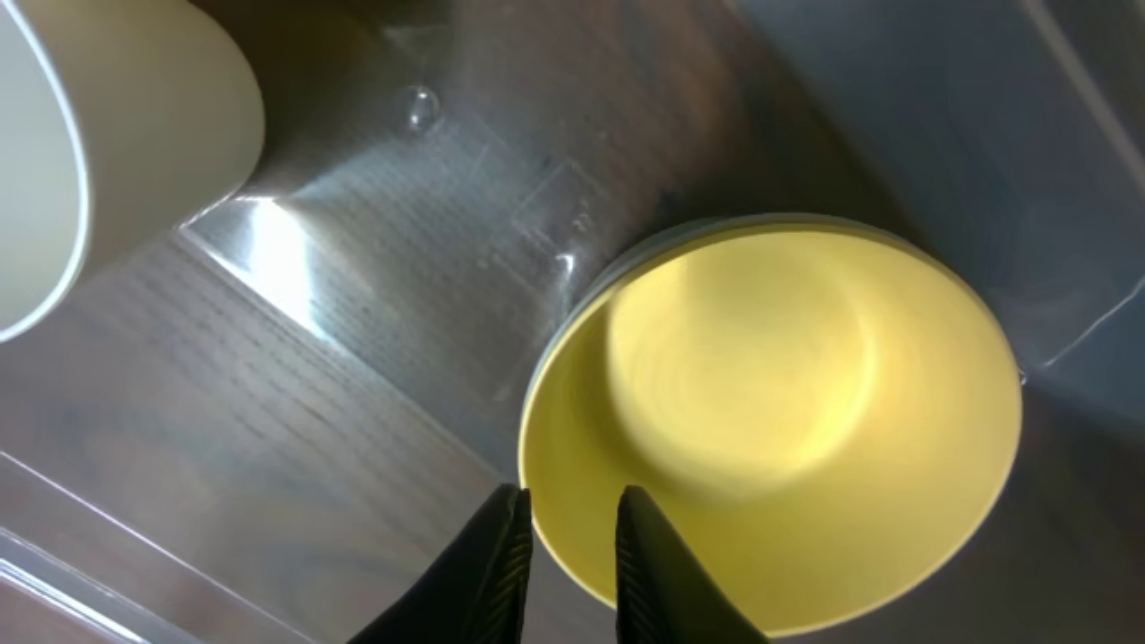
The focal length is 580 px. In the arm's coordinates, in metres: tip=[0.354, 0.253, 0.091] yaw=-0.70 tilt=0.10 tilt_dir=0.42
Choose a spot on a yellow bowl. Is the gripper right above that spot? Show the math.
Yellow bowl: at (777, 376)
Spot straight below the gripper: (555, 322)
Gap right in the image: about 0.073 m
Gap up in the image: about -0.017 m
Image right, in the arm's axes = (cos(yaw), sin(yaw)) = (cos(-0.70), sin(-0.70)) = (0.765, -0.644)
Image up, in the arm's axes = (-sin(yaw), cos(yaw)) = (0.644, 0.765)
Move = gap right * image right + gap up * image up = 0.073 * (0.765, -0.644) + (-0.017) * (0.644, 0.765) = (0.045, -0.060) m
New position = tip + move = (0.354, 0.253) + (0.045, -0.060) = (0.399, 0.193) m
Length of the move = sqrt(0.045^2 + (-0.060)^2) = 0.075 m
Lined up (within 0.02 m)? 0.075 >= 0.02, so no
